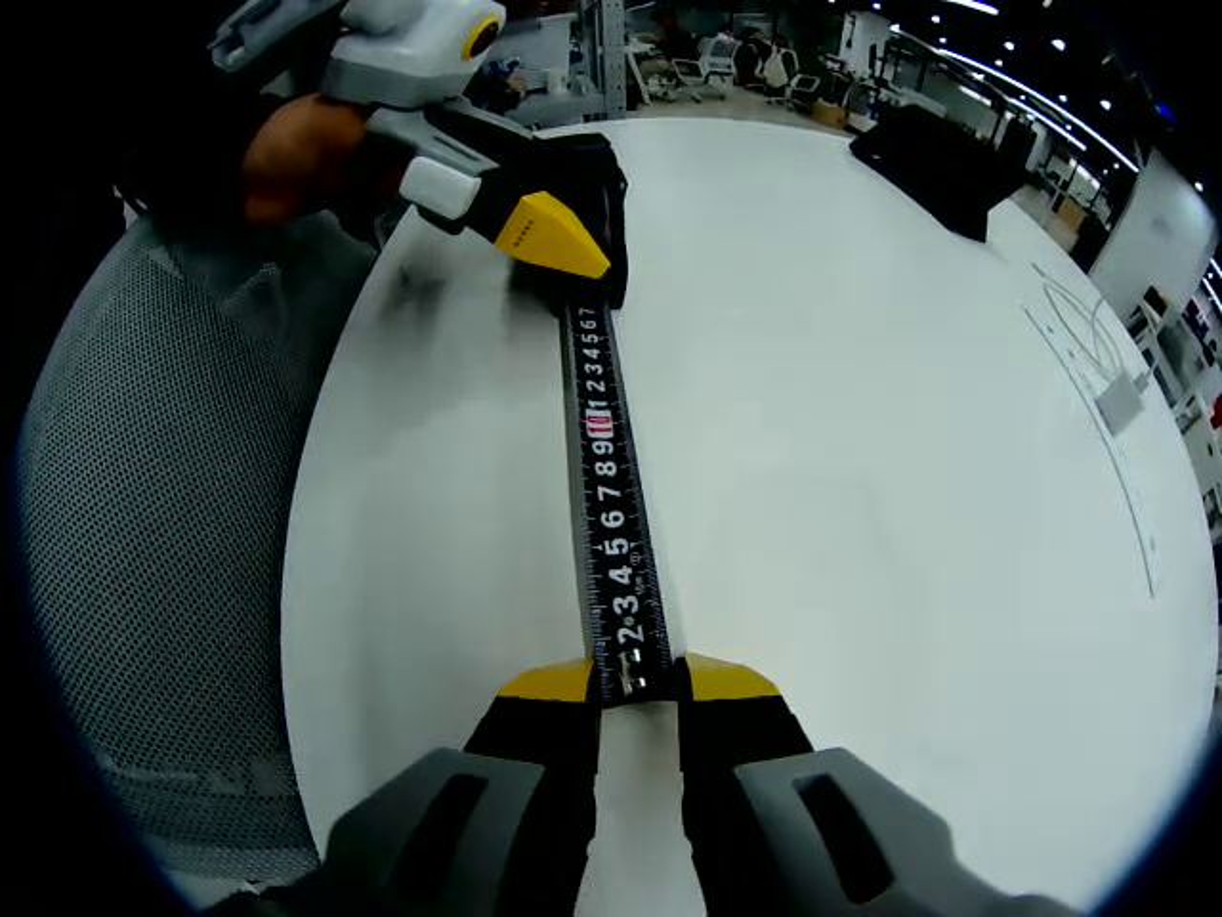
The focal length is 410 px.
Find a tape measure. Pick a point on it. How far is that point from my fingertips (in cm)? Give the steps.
Where the fingertips would meet: at (638, 653), depth: about 12.5 cm
Tape measure: at (617, 572), depth: about 12.6 cm
Ahead = object depth - fingertip depth = 12.6 - 12.5 = 0.1 cm
Right of the fingertips: about -0.7 cm
Down from the fingertips: about -2.9 cm
Total distance = sqrt(ahead^2 + right^2 + down^2) = sqrt(0.1^2 + (-0.7)^2 + (-2.9)^2) = 3.0 cm
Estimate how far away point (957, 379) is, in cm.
17.9
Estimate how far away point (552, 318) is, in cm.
20.1
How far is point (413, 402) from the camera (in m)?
0.180
